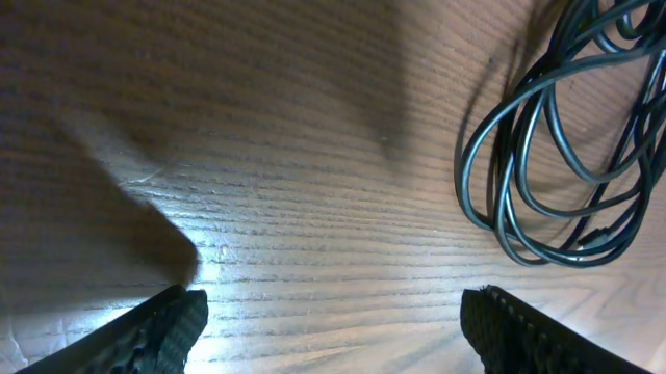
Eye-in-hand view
Q1. How much more remote from the camera is the spot at (378,34) than the spot at (97,190)? Roughly is fine.
A1. Approximately 2 cm.

Q2. What's the distance to the spot at (365,269) from the camera position? Roughly is fine.
A2. Approximately 14 cm.

Q3. Which object, the spot at (568,205) or the spot at (101,119), has more distance to the camera?
A3. The spot at (568,205).

